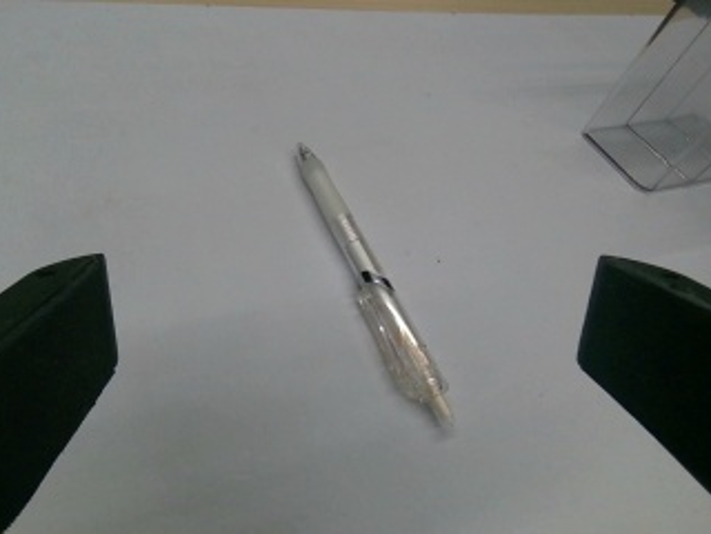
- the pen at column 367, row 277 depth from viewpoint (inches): 7.9
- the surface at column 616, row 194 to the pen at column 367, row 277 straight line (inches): 7.1
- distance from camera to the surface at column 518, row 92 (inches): 13.6
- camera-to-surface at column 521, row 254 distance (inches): 9.5
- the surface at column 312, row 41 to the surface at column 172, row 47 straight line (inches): 3.7
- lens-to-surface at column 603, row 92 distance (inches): 14.7
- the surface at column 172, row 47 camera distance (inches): 11.1
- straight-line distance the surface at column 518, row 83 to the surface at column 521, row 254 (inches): 6.7
